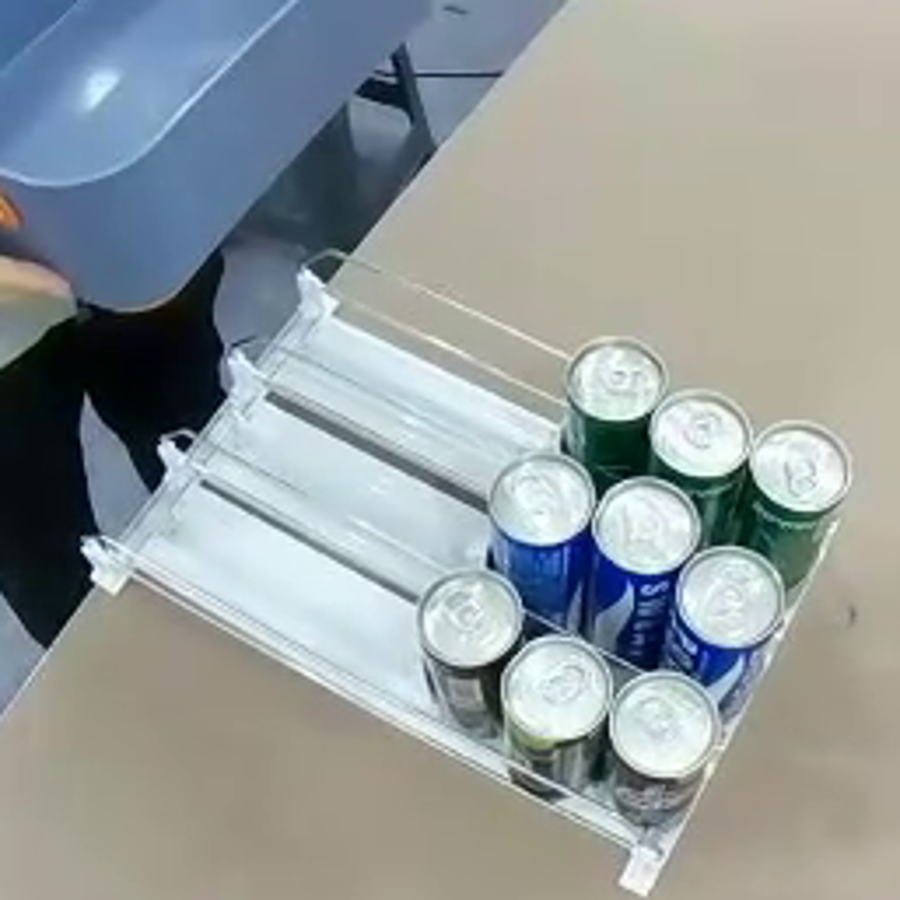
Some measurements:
- Looking at the dark can at (471,611), how wide is it?
1: 9.4cm
2: 4.3cm
3: 2.0cm
4: 20.6cm
- 2
- Which is the closer of the two, the rack at (299,523) or the blue bin?
1: the blue bin
2: the rack
- 1
